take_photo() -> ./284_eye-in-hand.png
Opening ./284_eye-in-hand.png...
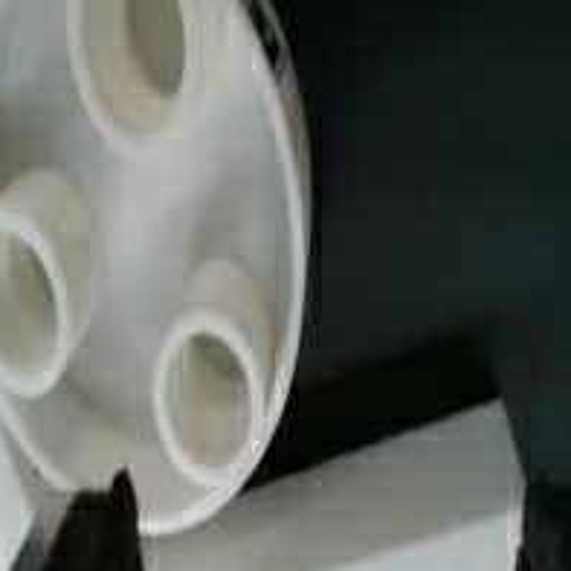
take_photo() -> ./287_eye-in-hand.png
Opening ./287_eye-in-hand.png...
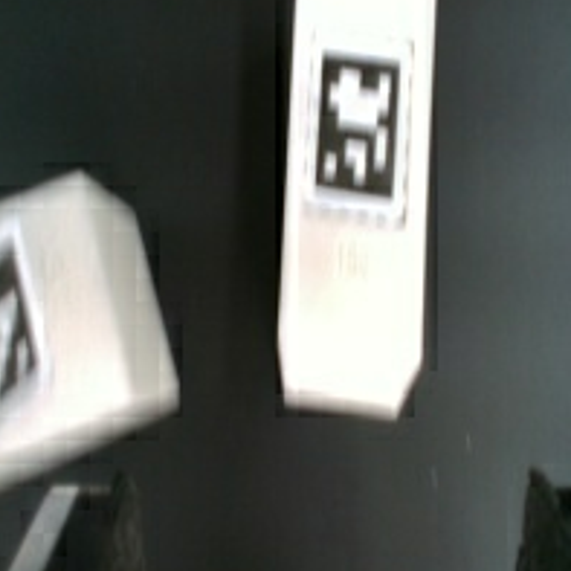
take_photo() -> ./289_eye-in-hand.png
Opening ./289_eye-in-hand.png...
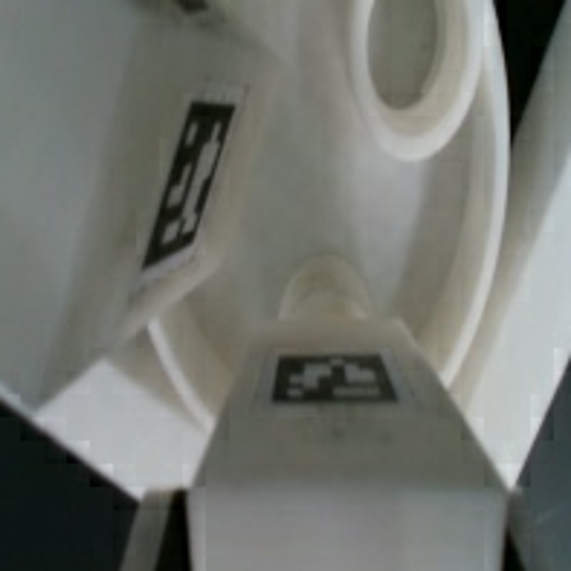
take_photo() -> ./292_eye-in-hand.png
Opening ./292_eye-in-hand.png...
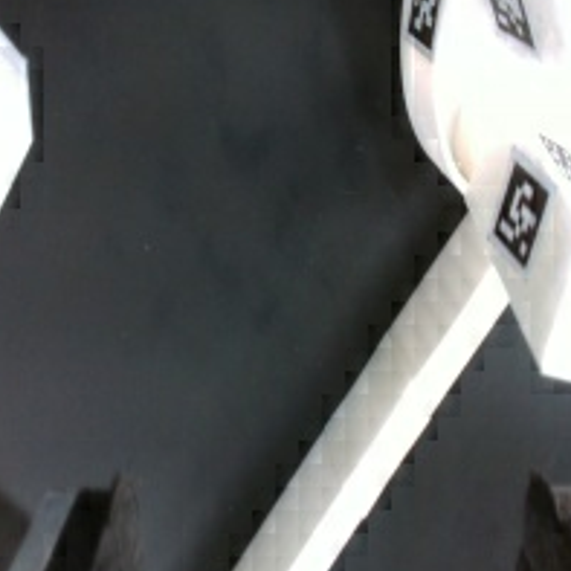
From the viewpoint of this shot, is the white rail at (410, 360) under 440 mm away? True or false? true
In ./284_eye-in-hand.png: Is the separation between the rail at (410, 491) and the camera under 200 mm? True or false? true
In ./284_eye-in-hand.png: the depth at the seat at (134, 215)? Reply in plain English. Close to 145 mm.
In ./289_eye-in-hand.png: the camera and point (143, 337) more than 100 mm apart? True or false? true
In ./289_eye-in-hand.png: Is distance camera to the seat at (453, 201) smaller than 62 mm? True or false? false
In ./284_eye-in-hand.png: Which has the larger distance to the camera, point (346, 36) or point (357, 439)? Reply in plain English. point (357, 439)
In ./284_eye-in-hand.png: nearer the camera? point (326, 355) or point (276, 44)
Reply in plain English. Looks like point (276, 44).
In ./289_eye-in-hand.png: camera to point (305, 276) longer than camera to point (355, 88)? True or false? true
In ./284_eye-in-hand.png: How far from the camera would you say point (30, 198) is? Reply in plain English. About 132 mm.
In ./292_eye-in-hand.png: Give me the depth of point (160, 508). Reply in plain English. 260 mm.
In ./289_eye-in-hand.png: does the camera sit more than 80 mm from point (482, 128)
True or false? true
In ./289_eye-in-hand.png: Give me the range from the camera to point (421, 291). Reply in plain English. The depth is 144 mm.
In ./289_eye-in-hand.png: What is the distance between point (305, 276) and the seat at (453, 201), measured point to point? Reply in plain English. 47 mm
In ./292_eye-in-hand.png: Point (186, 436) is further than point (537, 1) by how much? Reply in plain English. Point (186, 436) sits 109 mm further back.
